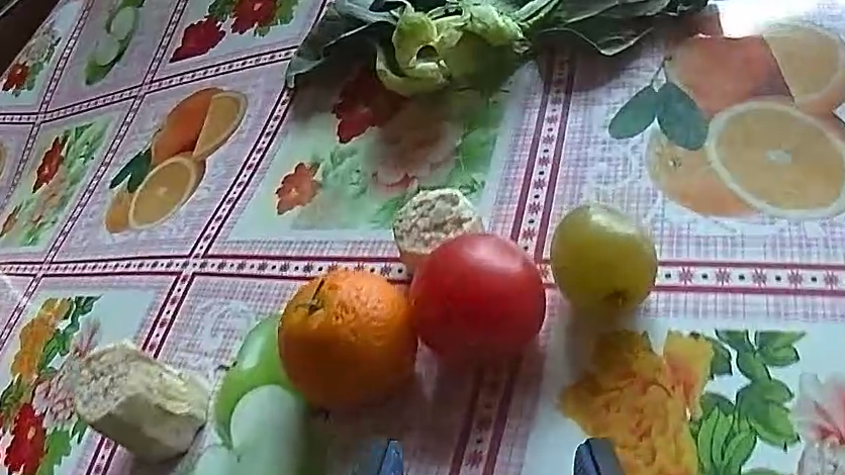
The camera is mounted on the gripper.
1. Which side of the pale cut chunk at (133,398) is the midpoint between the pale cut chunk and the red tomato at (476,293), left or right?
right
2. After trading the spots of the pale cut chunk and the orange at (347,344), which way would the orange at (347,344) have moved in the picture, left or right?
left
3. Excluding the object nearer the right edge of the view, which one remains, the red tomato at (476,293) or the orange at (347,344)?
the orange
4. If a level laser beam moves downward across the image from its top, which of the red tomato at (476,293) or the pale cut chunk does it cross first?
the red tomato
